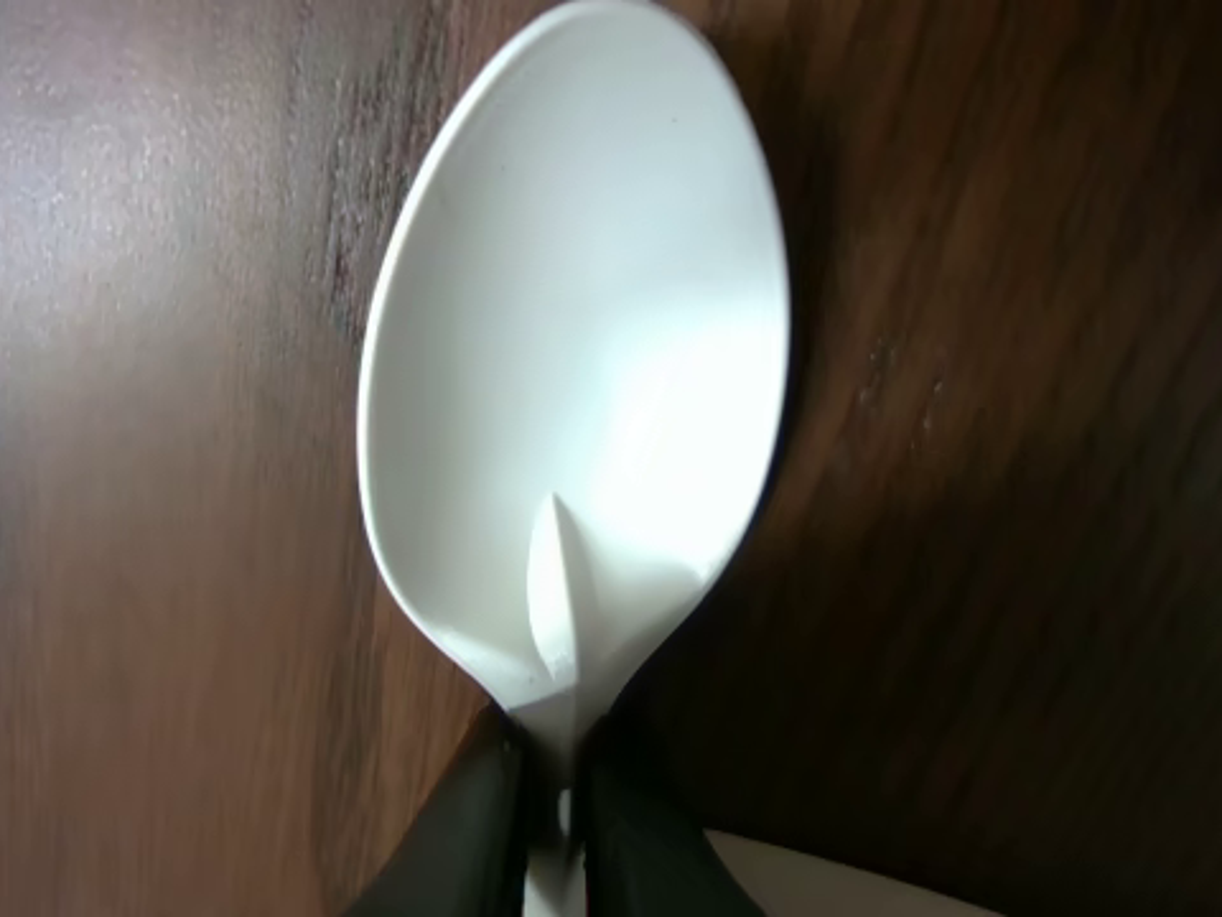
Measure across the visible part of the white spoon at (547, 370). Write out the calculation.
Actual size: about 4.0 cm
Edges: (369, 314), (774, 443)
Apparent size = sqrt((774 - 369)^2 + (443 - 314)^2) = 425 px
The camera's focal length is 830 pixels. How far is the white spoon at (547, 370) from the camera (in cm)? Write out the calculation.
Depth = focal length * actual size / apparent size = 830 * 4.0 / 425 = 7.8 cm
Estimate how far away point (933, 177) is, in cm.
7.5
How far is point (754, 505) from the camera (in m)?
0.081
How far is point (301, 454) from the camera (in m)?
0.084
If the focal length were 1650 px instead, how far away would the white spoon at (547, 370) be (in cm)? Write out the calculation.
Depth = focal length * actual size / apparent size = 1650 * 4.0 / 425 = 15.5 cm
